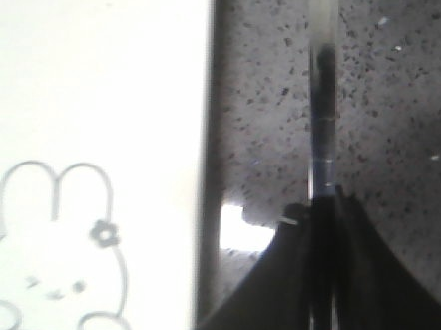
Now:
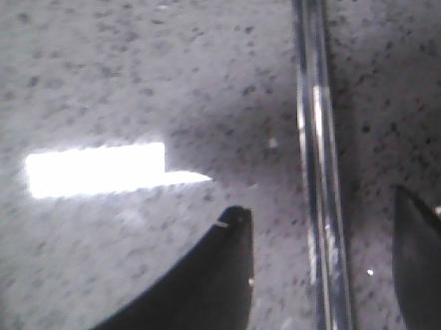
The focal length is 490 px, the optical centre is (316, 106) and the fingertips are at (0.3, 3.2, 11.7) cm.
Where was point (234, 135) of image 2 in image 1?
[439, 160]
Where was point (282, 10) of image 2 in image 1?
out of view
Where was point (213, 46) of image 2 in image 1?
[433, 83]
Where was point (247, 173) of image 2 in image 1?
out of view
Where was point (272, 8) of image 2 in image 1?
out of view
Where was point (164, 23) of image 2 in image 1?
[396, 60]
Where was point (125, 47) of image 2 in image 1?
[361, 75]
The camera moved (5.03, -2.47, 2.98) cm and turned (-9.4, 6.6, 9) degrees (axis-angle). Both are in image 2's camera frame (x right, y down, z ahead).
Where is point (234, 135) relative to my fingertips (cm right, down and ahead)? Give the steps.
In image 1: (439, 160)
Lens distortion: small
Without the rotation = (439, 160) rotated by (9.4, -6.6, -9) degrees = (381, 64)
Shift in x = 381 - 234 = 147 px
Pixels from centre = 381 - 316 = 65 px
Depth = (focal length × move right - pixels from centre × move ahead) / shift = (490 × 5.03 - 65 × 2.98) / 147 = (2464.7 - 193.7) / 147 = 2271 / 147 = 15.4 cm
Right of the camera = (x - centre x) × depth / focal length = (234 - 316) × 15.4 / 490 = -2.6 cm
Down from the camera = (y - centre y) × depth / focal length = (135 - 106) × 15.4 / 490 = 0.9 cm
Offset = (right, down, depth) - fingertips = (-2.6, 0.9, 15.4) - (0.3, 3.2, 11.7) = (-2.9, -2.3, 3.7) cm
Between the fingers? no
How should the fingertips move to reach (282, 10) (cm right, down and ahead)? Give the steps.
In image 1: out of view, so can't triangulate
Depth ≈ 15.2 cm
Right of the camera = (x - centre x) × depth / focal length = (282 - 316) × 15.2 / 490 = -1.1 cm
Down from the camera = (y - centre y) × depth / focal length = (10 - 106) × 15.2 / 490 = -3.0 cm
Offset = (right, down, depth) - fingertips = (-1.1, -3.0, 15.2) - (0.3, 3.2, 11.7) = (-1.4, -6.2, 3.5) cm
Between the fingers? no
